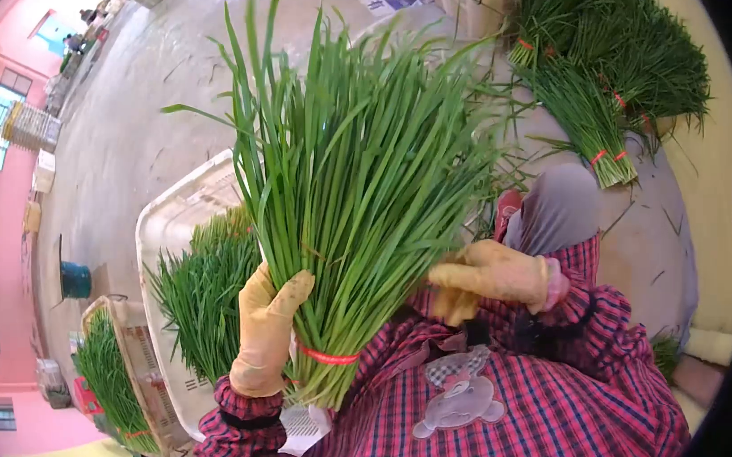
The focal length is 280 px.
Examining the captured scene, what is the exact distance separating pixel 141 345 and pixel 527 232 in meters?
1.22

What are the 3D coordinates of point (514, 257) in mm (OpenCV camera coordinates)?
(153, 31, 251)

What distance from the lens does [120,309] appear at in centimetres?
66.5

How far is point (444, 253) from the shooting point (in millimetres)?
306

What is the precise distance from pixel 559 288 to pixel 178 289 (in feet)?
2.80

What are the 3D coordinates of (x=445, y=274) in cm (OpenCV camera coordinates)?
(7.8, 4.5, 25.8)

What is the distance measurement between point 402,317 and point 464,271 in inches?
8.15

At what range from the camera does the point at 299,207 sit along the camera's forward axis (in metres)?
0.25

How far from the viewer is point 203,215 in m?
0.78

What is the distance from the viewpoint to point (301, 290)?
0.801 ft

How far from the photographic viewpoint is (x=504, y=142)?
730 millimetres

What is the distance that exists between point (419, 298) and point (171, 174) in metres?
1.26

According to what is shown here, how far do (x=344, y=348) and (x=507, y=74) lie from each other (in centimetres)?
94.6

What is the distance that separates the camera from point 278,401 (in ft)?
0.81

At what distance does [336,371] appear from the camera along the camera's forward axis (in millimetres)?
269

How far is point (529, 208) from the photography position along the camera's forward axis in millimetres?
363

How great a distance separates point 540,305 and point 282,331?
10.22 inches

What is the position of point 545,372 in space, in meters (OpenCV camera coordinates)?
(0.178, 0.140, 0.197)
